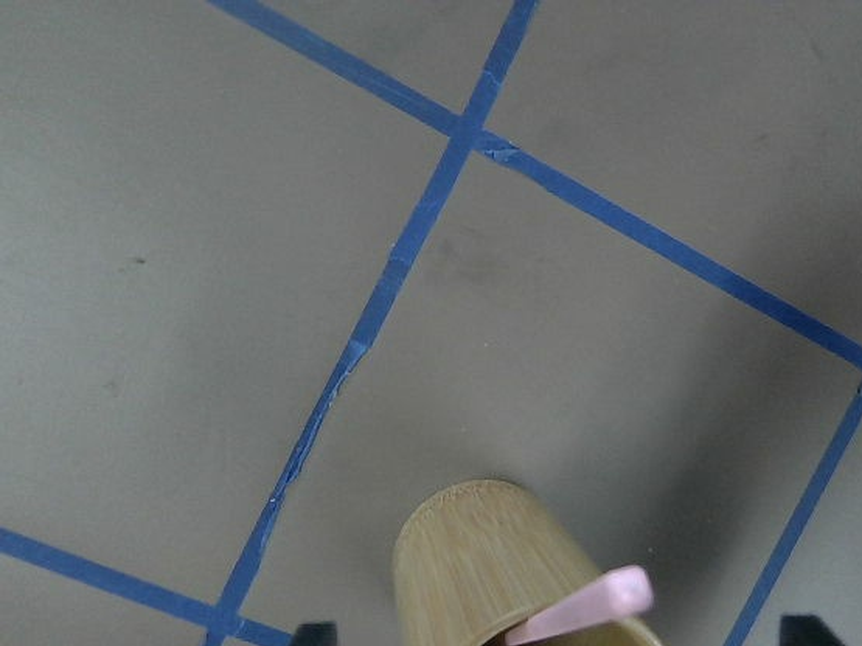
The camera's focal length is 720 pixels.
Q1. Left/right offset of the cup near (482, 555) with respect to the end effector? (Unit: millimeters)
A1. left 18

Q2. How far should I advance the hand so its fingertips are level with the cup near (482, 555)? (Unit: millimeters)
A2. 90

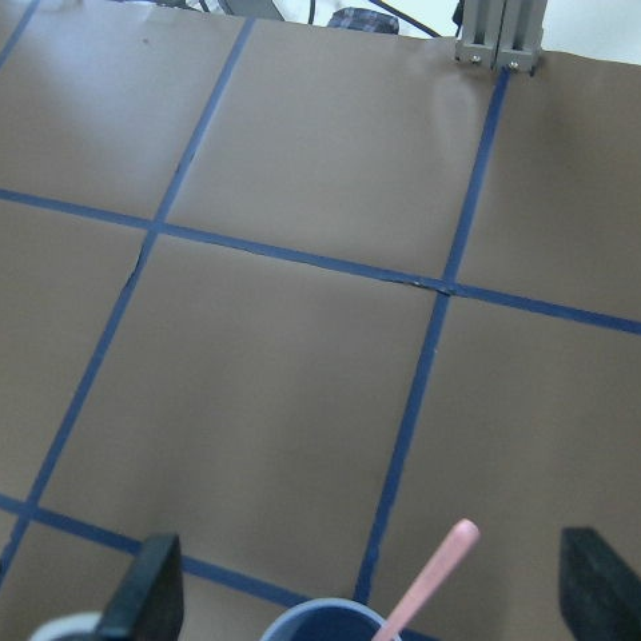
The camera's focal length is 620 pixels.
Q3. Left/right offset of the cup near (322, 620) with respect to the end effector? (Unit: millimeters)
A3. left 11

Q4. How far should I advance the hand so its fingertips are level with the cup near (322, 620)? (Unit: millimeters)
A4. 146

